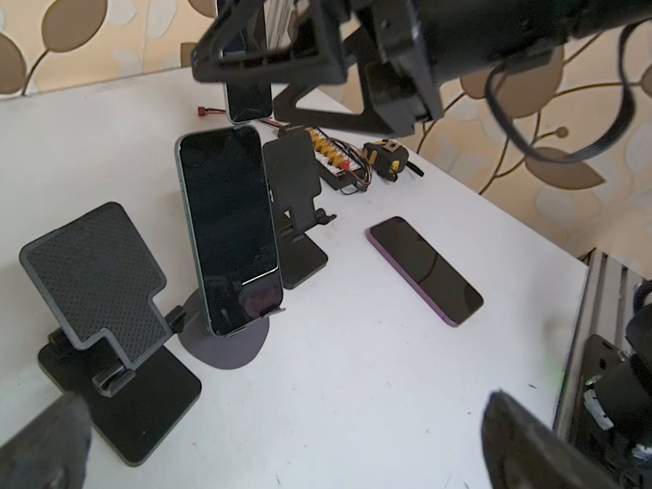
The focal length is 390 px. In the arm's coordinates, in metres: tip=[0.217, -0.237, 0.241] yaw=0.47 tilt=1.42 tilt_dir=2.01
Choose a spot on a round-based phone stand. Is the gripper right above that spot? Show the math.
Round-based phone stand: at (224, 351)
Spot straight below the gripper: below the image
Offset right in the image ≈ 0.001 m
Offset up in the image ≈ 0.160 m
Image right, in the arm's axes = (cos(yaw), sin(yaw)) = (cos(0.47), sin(0.47)) = (0.892, 0.453)
Image up, in the arm's axes = (-sin(yaw), cos(yaw)) = (-0.453, 0.892)
Move = offset right × image right + offset up × image up = 0.001 × (0.892, 0.453) + 0.160 × (-0.453, 0.892) = (-0.072, 0.143) m
New position = tip + move = (0.217, -0.237) + (-0.072, 0.143) = (0.145, -0.094) m
Length of the move = √((-0.072)² + 0.143²) = 0.160 m
Lined up (within 0.02 m)? 0.160 ≥ 0.02, so no
